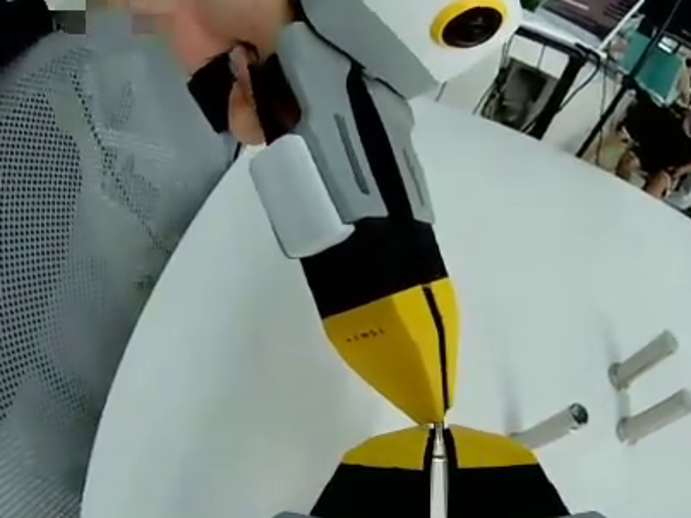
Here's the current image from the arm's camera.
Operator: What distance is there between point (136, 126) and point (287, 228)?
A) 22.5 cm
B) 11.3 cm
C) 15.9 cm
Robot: A) 22.5 cm
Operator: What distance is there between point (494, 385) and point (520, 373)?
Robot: 2.5 cm
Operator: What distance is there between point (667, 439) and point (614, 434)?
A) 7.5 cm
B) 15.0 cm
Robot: A) 7.5 cm
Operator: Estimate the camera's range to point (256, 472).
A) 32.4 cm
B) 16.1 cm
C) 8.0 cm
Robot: B) 16.1 cm
